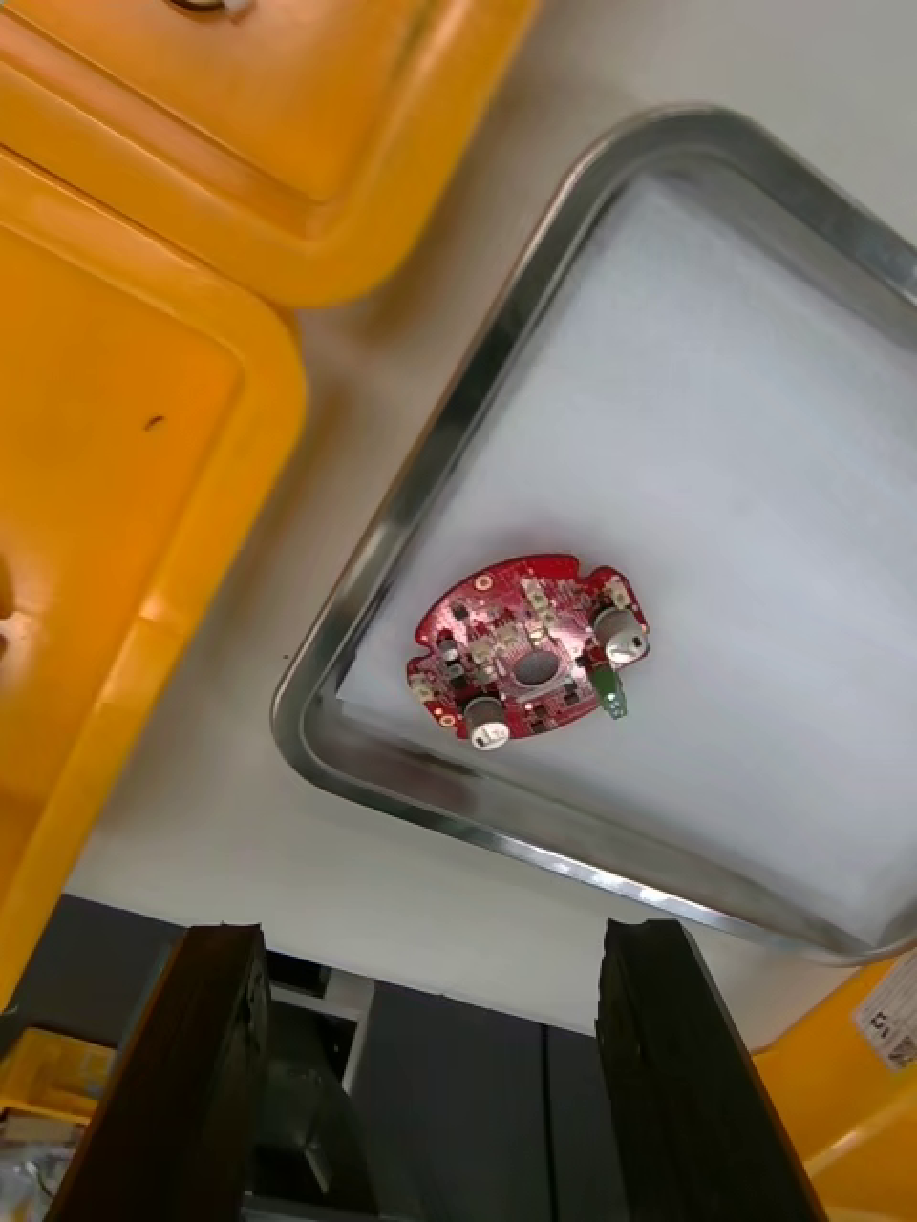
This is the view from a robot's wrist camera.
the board at 522,650 est. width: 9.3 centimetres.
